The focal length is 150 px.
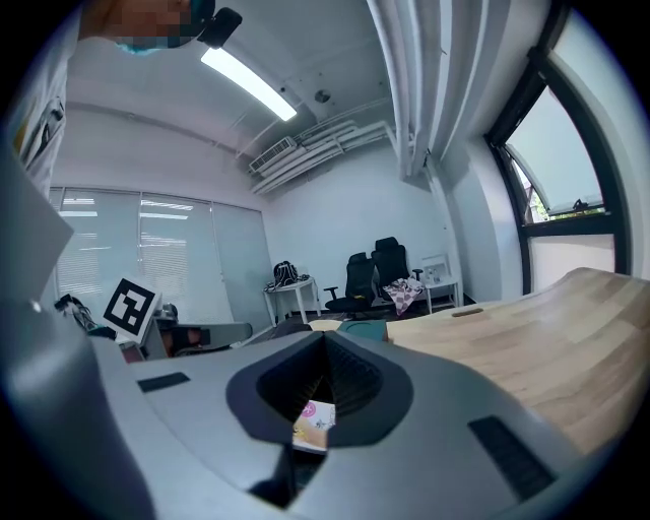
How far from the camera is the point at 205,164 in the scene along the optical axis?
2070 mm

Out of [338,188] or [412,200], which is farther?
[338,188]

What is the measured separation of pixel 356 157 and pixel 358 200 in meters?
0.816

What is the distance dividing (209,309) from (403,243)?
3072 millimetres

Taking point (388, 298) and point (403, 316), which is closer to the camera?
point (388, 298)

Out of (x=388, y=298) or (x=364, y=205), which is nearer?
(x=388, y=298)

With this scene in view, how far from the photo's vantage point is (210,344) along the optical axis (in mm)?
147

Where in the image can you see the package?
[316, 426]

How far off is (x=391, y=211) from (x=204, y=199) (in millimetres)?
3020

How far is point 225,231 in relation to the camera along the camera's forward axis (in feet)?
7.736

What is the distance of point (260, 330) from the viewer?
2.522 m

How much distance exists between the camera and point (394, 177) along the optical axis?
2189 mm

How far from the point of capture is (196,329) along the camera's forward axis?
14.2cm

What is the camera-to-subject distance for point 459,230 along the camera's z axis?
1.627m

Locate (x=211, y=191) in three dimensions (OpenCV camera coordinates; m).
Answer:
(-1.959, -1.124, 2.176)

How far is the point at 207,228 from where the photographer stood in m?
2.073

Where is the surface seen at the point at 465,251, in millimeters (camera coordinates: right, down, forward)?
(1830, -66, 1587)

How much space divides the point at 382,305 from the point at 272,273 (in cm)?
221.2
